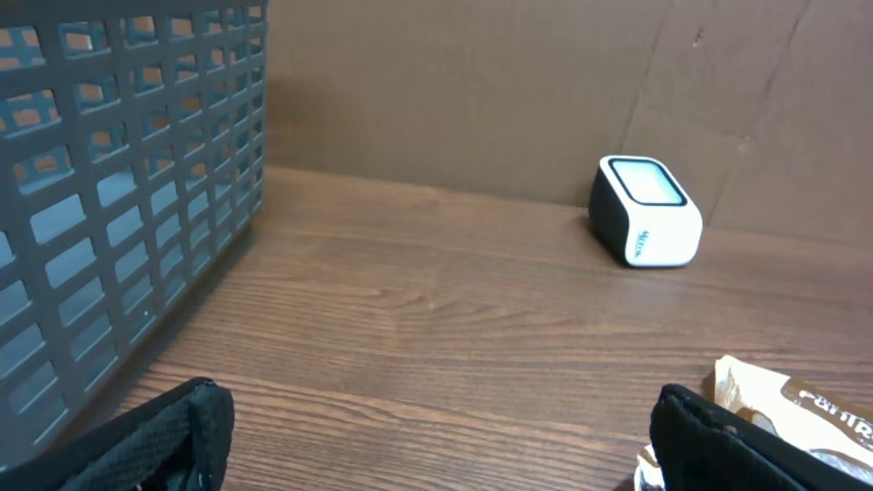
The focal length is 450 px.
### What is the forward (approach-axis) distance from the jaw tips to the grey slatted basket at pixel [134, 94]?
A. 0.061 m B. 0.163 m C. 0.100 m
B

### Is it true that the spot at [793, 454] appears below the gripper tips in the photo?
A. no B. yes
B

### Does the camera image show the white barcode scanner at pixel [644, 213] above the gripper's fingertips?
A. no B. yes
B

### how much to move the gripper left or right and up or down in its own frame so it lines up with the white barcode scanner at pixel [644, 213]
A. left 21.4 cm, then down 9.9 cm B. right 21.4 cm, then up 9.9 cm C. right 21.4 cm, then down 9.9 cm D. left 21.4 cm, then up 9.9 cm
C

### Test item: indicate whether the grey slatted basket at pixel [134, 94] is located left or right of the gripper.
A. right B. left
B

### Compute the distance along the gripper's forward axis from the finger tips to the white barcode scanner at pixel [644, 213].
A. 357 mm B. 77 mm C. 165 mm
A

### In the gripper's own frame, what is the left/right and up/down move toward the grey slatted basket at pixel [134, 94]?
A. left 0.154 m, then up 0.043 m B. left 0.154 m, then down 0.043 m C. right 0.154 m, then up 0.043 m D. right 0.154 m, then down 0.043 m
A

